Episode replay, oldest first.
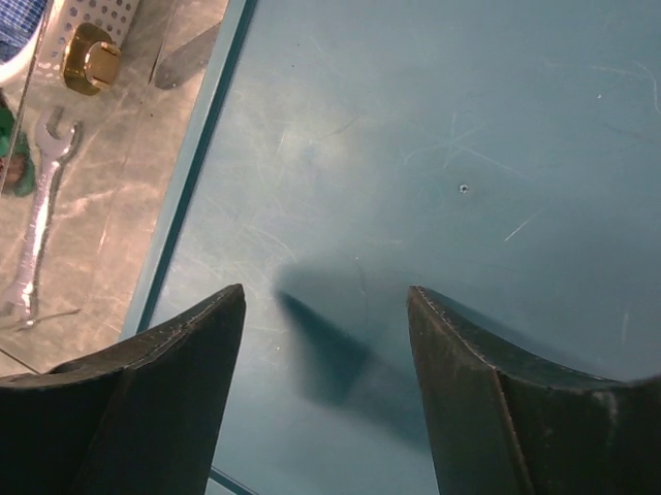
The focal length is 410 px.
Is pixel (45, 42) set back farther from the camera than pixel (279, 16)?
yes

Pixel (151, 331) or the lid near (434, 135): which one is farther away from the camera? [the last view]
lid near (434, 135)

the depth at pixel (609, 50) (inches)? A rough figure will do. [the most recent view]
5

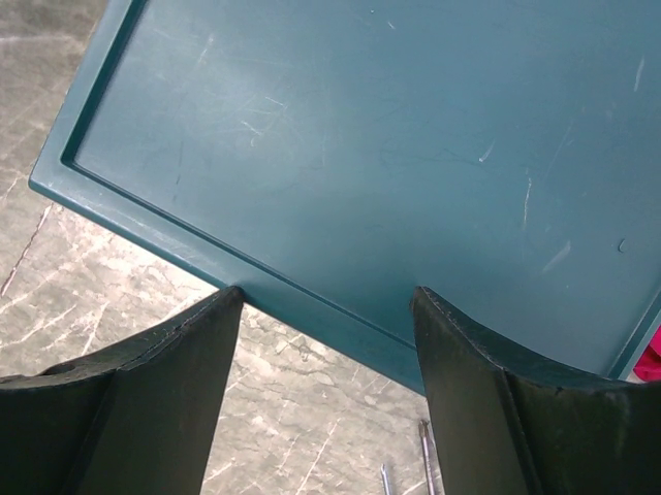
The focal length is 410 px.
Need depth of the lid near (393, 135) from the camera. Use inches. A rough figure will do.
6

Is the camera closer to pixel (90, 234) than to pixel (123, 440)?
no

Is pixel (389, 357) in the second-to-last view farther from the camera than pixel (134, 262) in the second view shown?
no

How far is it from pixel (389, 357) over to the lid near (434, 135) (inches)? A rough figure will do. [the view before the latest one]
3

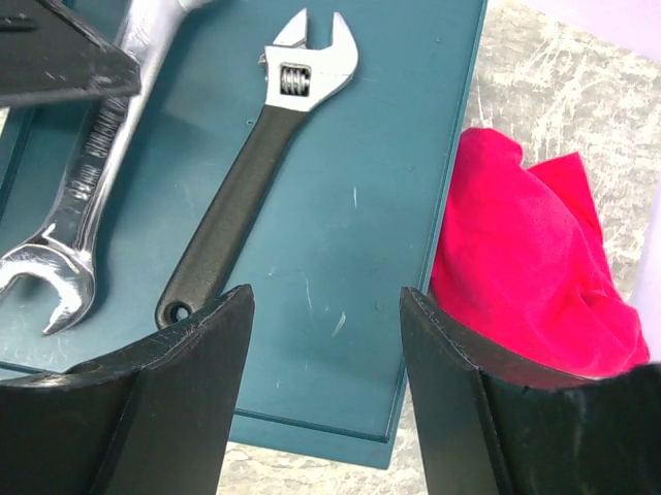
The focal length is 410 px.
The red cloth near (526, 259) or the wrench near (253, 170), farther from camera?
red cloth

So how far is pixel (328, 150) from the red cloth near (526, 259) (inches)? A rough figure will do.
8

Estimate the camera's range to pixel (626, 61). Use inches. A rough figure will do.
17

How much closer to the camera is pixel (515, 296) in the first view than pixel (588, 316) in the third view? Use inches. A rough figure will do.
7

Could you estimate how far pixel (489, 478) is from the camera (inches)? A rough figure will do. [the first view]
3

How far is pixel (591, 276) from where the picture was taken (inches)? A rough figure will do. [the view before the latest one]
6

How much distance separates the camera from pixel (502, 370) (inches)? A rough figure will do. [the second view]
3

